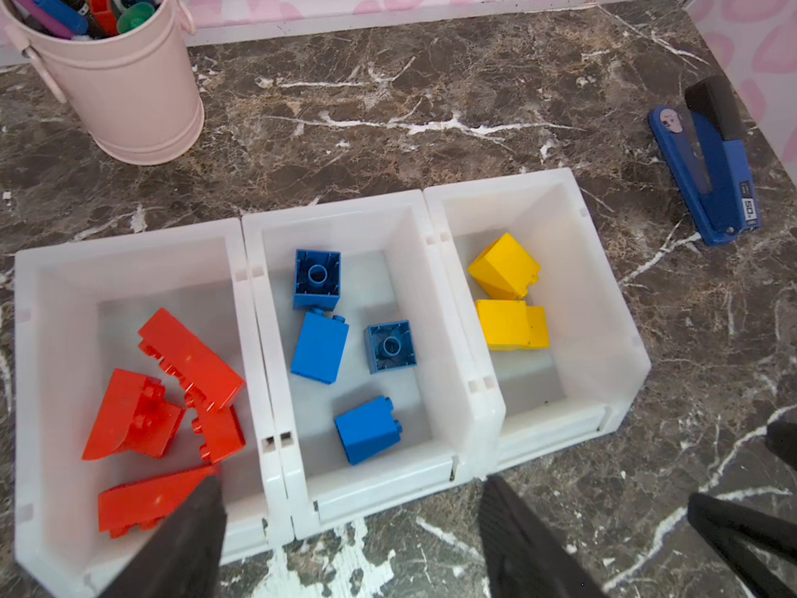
What two moves in the plane normal to the approach direction would put the TCP in line with the container @ (122, 79)? [centimetres] Digits only. Use signs: + is right and down.

-14.0, -8.0

How far does the hand have to reach forward to get level with the container @ (122, 79)? [centimetres] Digits only.

21.2

How far is the blue brick @ (323, 337) displaced sideways from the gripper fingers? [centimetres] Digits only. Use signs: + is right.

-1.6

Along the direction of approach, how far does the blue brick @ (323, 337) lie ahead of the tips? [centimetres] Digits only.

16.1

how far ahead of the gripper tips is the untouched red lego @ (138, 503) along its axis
[centimetres] Digits only.

8.7

Operator check: the untouched red lego @ (138, 503) left or right of TCP?

left

